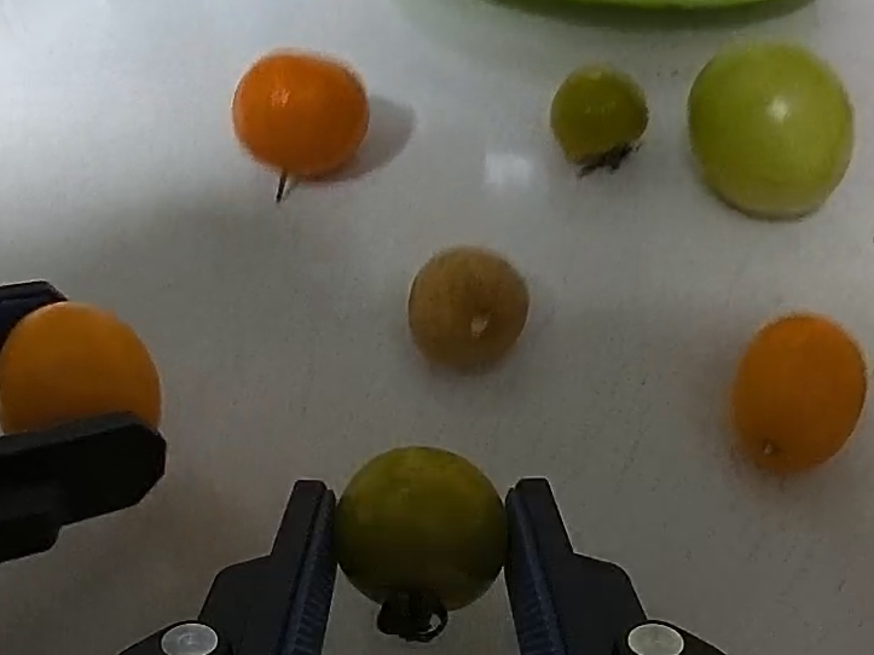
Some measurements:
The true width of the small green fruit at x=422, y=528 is 1 inch.
